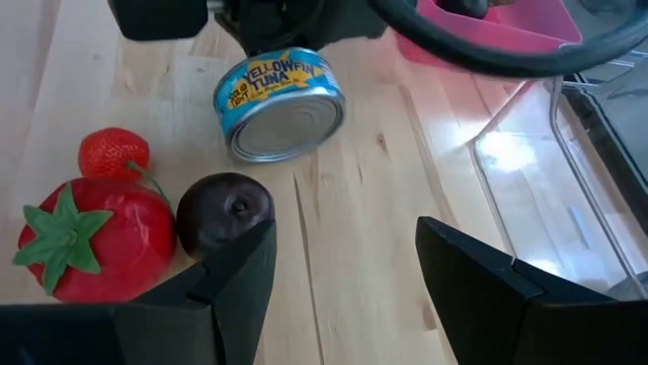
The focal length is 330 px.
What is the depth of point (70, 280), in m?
0.142
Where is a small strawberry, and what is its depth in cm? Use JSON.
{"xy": [112, 152], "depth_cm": 19.4}
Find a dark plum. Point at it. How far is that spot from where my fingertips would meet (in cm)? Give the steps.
Where the fingertips would meet: pixel (354, 235), depth ≈ 10.9 cm
Dark plum: pixel (225, 212), depth ≈ 17.8 cm
Ahead = object depth − fingertip depth = 17.8 − 10.9 = 6.9 cm
Right of the fingertips ≈ -6.3 cm
Down from the fingertips ≈ -0.1 cm
Straight-line distance = √(ahead² + right² + down²) = √(6.9² + (-6.3)² + (-0.1)²) = 9.3 cm
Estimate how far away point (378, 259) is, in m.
0.243
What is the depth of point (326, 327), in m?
0.212
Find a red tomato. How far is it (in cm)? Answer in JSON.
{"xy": [94, 240], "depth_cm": 14.5}
